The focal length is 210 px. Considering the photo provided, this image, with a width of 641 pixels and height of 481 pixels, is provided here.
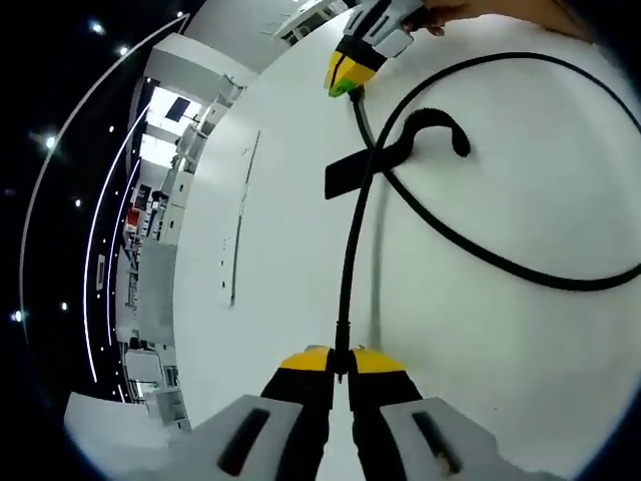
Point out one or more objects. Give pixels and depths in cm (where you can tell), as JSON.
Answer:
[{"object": "cable", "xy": [353, 241]}, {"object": "counter", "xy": [280, 301], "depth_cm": 17.9}]

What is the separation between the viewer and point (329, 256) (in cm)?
15.4

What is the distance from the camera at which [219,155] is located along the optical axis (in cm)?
45.4

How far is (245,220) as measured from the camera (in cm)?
25.4

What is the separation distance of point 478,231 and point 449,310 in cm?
4.4

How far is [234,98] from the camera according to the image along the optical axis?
216.6 cm

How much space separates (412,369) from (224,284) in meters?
0.252

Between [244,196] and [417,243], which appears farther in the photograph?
[244,196]

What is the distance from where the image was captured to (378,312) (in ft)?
0.399

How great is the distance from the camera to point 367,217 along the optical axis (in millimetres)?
139

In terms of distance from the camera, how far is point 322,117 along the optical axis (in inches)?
7.79

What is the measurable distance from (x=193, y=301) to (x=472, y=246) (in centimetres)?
48.9

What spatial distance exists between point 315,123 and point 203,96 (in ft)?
14.293

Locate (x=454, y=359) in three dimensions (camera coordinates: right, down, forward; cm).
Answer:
(6.2, 6.0, 8.7)

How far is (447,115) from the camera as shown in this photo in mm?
90

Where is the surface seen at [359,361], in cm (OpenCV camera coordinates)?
(1.0, 5.2, 8.5)

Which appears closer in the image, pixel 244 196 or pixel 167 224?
pixel 244 196

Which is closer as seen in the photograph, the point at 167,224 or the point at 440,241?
the point at 440,241
